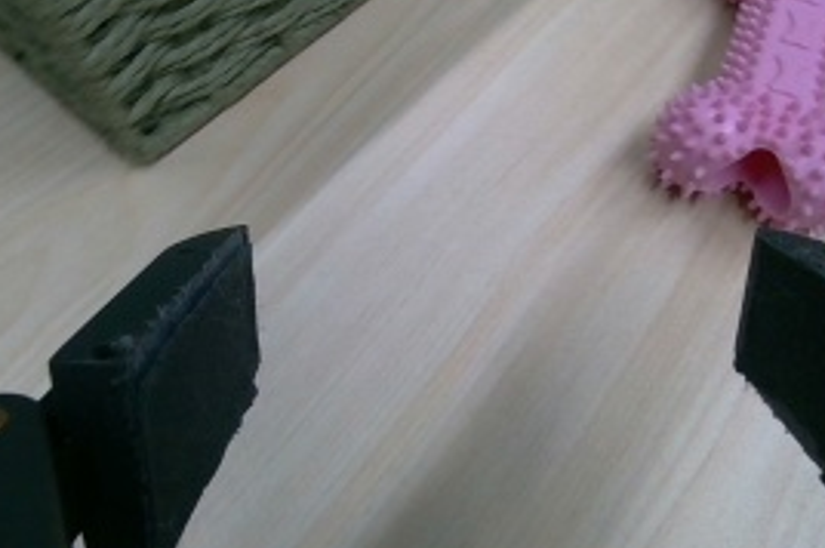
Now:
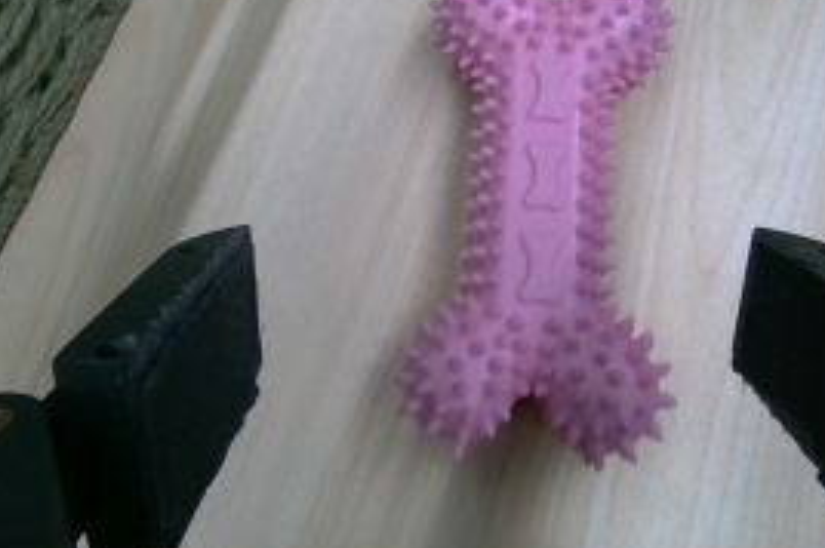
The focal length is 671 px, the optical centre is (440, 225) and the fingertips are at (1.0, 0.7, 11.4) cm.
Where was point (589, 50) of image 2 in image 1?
out of view
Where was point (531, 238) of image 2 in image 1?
[783, 56]
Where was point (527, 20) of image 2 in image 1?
out of view
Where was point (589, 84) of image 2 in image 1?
out of view
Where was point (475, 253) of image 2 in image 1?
[737, 59]
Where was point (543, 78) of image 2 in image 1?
out of view
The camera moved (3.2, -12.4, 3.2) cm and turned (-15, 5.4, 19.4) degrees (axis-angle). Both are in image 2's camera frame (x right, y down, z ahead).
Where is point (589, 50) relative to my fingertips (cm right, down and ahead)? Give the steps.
In image 1: out of view, so can't triangulate
Depth by eye ≈ 15.4 cm
Right of the camera = (x − centre x) × depth ÷ focal length = (589 − 440) × 15.4 ÷ 671 = 3.4 cm
Down from the camera = (y − centre y) × depth ÷ focal length = (50 − 225) × 15.4 ÷ 671 = -4.0 cm
Offset = (right, down, depth) − fingertips = (3.4, -4.0, 15.4) − (1.0, 0.7, 11.4) = (2.4, -4.7, 4.0) cm
If I closed now, would that point be between the fingertips? no
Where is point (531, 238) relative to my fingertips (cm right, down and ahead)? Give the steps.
In image 1: (783, 56)
Lens distortion: small
With the camera's turn undone = (783, 56) rotated by (15, -5.4, -19.4) degrees = (634, -243)
Shift in y = -243 − 238 = -481 px
Pixels from centre = -243 − 225 = -468 px
Depth = (focal length × move down − pixels from centre × move ahead) ÷ shift = (671 × (-12.4) − (-468) × 3.2) ÷ (-481) = (-8320.4 − (-1497.6)) ÷ (-481) = -6822.8 ÷ (-481) = 14.2 cm
Right of the camera = (x − centre x) × depth ÷ focal length = (531 − 440) × 14.2 ÷ 671 = 1.9 cm
Down from the camera = (y − centre y) × depth ÷ focal length = (238 − 225) × 14.2 ÷ 671 = 0.3 cm
Offset = (right, down, depth) − fingertips = (1.9, 0.3, 14.2) − (1.0, 0.7, 11.4) = (0.9, -0.4, 2.8) cm
If I closed now, would that point be between the fingertips? no
